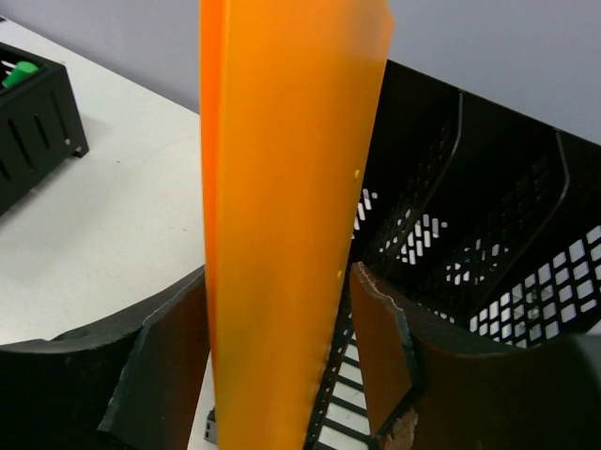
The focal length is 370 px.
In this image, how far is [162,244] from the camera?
18.12 inches

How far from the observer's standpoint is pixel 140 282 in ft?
1.384

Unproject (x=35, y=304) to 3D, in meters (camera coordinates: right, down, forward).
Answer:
(-0.278, 0.078, 0.381)

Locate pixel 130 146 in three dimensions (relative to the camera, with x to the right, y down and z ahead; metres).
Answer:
(-0.256, -0.126, 0.549)

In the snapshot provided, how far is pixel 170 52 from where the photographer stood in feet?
1.933

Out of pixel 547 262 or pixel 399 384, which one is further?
pixel 547 262

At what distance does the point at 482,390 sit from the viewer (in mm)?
50

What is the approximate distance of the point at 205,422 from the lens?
1.151ft

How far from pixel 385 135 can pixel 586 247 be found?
201 millimetres

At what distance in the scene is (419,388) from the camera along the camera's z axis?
0.222 ft

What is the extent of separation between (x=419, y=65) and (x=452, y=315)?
301mm

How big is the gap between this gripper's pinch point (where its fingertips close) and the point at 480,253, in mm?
271

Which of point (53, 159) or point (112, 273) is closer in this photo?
point (112, 273)

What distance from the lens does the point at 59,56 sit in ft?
2.111

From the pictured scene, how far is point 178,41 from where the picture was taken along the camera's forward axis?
1.867ft

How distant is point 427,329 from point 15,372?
0.074 metres

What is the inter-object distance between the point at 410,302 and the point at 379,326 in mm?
11

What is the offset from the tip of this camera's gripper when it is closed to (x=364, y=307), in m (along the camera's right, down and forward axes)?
(0.027, 0.009, -0.029)

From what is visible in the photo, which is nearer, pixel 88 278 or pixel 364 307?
pixel 364 307

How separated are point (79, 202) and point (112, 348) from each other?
478mm

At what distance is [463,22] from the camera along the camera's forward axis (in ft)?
1.309

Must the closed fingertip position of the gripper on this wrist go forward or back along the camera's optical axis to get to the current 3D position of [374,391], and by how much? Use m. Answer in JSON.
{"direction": "back", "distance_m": 0.043}

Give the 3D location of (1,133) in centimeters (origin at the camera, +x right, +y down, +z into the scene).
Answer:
(-30.9, -10.0, 37.5)

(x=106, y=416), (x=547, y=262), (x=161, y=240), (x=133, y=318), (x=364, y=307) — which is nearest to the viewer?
(x=106, y=416)

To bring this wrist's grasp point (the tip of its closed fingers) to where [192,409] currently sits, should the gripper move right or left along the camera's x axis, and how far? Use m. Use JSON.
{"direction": "left", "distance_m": 0.027}

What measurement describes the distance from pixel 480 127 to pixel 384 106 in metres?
0.081

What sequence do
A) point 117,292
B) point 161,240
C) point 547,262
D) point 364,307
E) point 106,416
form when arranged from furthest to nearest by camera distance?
point 161,240 → point 117,292 → point 547,262 → point 364,307 → point 106,416
